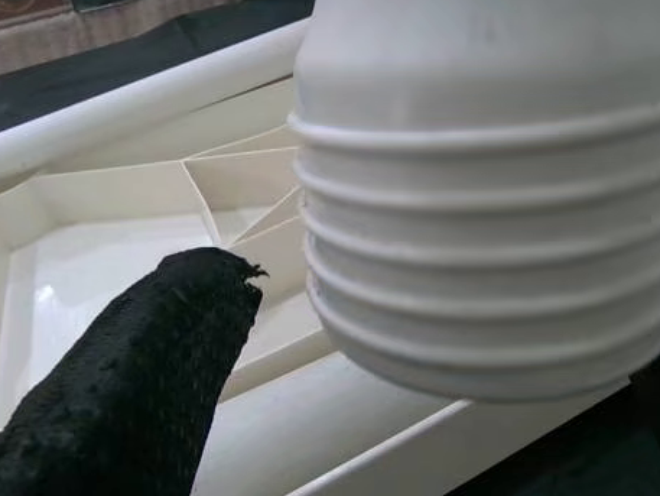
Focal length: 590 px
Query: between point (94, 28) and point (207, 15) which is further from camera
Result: My answer is point (94, 28).
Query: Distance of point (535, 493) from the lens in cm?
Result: Looks like 16.4 cm.
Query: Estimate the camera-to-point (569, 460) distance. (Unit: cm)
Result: About 16.9 cm.
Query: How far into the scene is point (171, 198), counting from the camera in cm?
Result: Maybe 32.4 cm.
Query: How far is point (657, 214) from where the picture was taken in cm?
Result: It's 5.8 cm away.
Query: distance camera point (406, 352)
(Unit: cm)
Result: 6.3 cm.
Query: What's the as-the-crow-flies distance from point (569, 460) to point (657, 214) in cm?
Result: I'd say 13.4 cm.
